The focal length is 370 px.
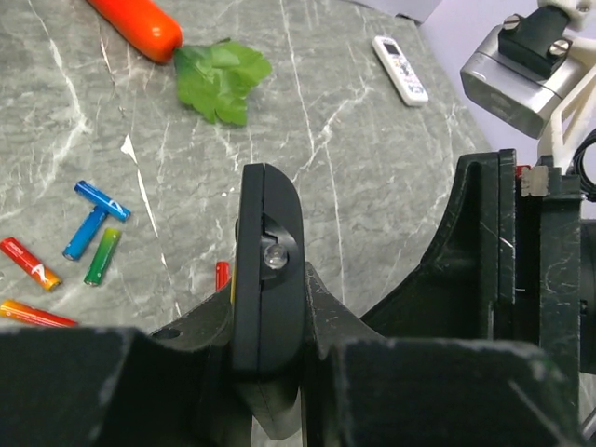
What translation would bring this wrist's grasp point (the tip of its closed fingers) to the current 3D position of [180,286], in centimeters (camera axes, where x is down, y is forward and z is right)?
(2.9, 13.3, -8.4)

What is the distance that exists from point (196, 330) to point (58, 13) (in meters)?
0.40

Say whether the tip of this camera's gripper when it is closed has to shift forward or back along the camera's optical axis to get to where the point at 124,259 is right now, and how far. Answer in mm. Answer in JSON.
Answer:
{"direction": "forward", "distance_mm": 122}

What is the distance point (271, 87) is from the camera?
43.7 cm

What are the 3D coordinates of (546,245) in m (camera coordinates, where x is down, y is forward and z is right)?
(0.006, 0.112, 0.077)

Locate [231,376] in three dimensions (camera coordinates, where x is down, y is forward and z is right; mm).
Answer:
(29, 69, -12)

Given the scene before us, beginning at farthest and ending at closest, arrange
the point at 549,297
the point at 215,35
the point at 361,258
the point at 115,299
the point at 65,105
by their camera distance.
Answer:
1. the point at 215,35
2. the point at 361,258
3. the point at 65,105
4. the point at 115,299
5. the point at 549,297

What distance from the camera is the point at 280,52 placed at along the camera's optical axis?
0.48 metres

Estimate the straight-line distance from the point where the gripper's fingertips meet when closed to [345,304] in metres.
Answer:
0.21

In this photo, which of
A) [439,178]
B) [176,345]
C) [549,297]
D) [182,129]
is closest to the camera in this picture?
[176,345]

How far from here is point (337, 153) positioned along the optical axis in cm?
44.0

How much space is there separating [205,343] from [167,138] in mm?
304

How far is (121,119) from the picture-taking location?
1.059 ft

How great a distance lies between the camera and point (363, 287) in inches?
14.47

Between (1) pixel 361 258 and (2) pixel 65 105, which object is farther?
(1) pixel 361 258

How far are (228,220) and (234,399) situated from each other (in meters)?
0.26

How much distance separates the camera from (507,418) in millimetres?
30

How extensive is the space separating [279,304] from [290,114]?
38.6 centimetres

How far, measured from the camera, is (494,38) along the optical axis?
0.14 metres

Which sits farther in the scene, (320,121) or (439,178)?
(439,178)

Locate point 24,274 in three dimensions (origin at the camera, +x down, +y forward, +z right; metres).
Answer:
(0.032, 0.238, -0.180)

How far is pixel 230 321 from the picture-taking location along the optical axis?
8.4 centimetres

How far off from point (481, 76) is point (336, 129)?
0.31m

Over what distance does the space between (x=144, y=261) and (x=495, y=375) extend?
281 mm

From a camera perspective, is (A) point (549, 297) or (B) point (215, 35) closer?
(A) point (549, 297)

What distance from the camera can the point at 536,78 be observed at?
141 millimetres

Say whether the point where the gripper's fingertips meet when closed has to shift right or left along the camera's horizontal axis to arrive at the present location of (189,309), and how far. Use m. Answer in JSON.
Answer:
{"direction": "left", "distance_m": 0.076}
